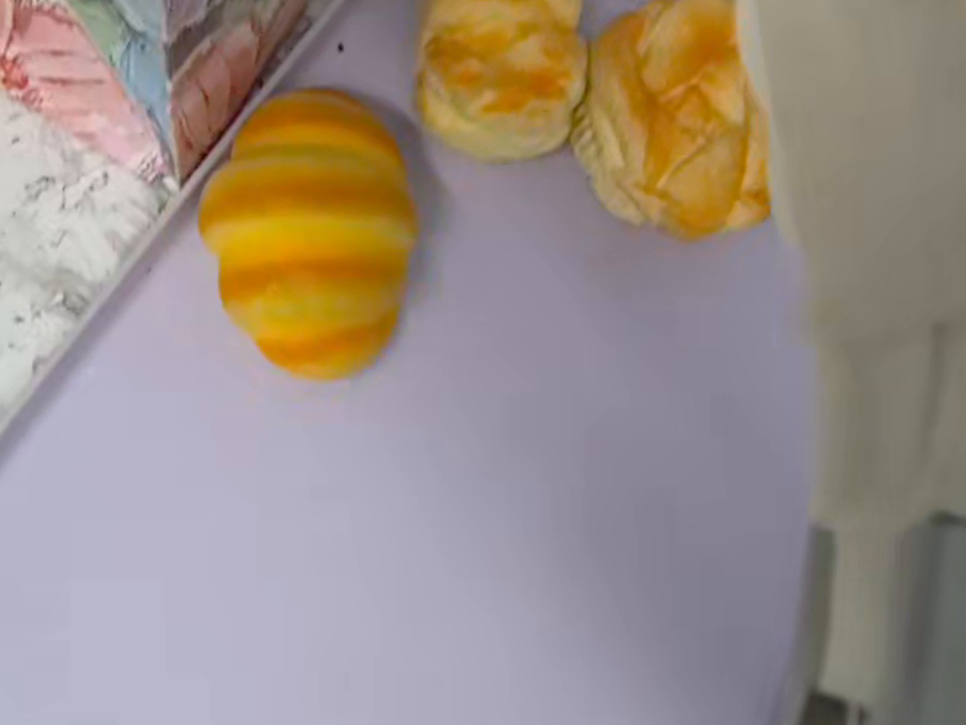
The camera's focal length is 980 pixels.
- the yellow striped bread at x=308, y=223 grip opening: 6.3 cm
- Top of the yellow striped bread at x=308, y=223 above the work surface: 4.9 cm
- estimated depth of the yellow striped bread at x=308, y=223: 29.6 cm
